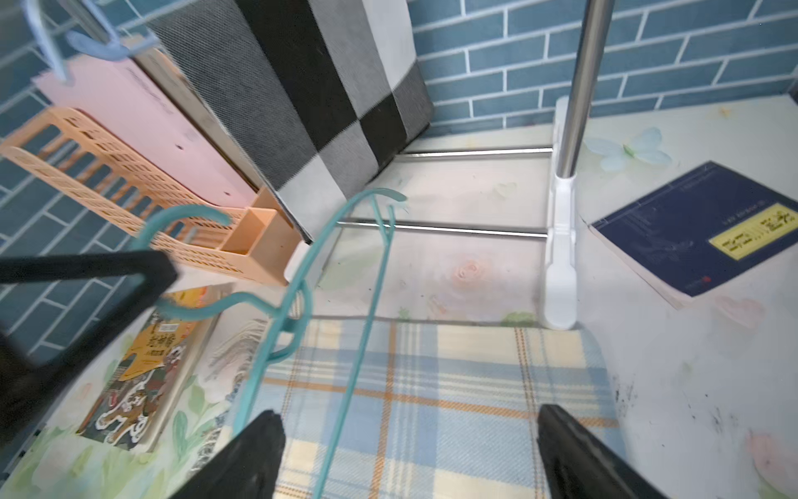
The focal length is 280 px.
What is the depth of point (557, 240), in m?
0.34
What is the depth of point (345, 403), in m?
0.33
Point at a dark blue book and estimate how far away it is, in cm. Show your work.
Location: (702, 229)
Edge pixels: (675, 179), (729, 279)
Span in the image = √((729 - 675)² + (279 - 179)²) = 114 px
Real span ≈ 14.5 cm
Distance = focal length × real span / span in the image = 280 × 14.5 / 114 = 35.6 cm
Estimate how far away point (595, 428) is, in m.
0.26
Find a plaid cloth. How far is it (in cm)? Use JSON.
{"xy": [453, 389], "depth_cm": 30.5}
